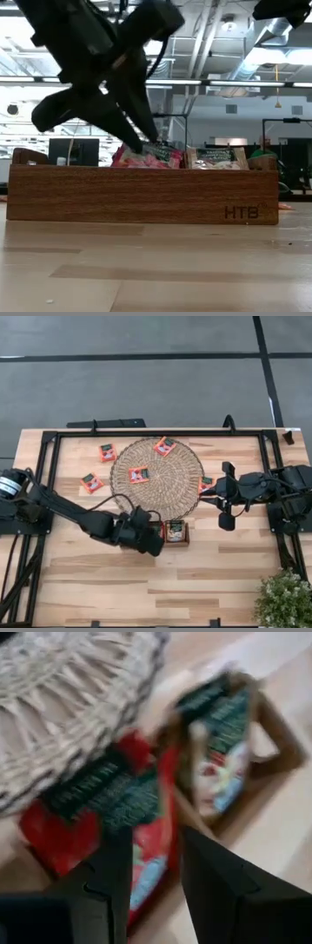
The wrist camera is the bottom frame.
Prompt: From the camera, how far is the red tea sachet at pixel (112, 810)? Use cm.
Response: 11.7 centimetres

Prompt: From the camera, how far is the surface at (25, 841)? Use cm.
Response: 11.4 centimetres

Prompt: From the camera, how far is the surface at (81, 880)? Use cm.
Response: 6.3 centimetres

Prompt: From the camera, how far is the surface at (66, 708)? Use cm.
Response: 18.1 centimetres

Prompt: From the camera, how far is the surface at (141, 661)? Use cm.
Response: 21.6 centimetres

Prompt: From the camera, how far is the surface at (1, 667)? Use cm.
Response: 16.8 centimetres

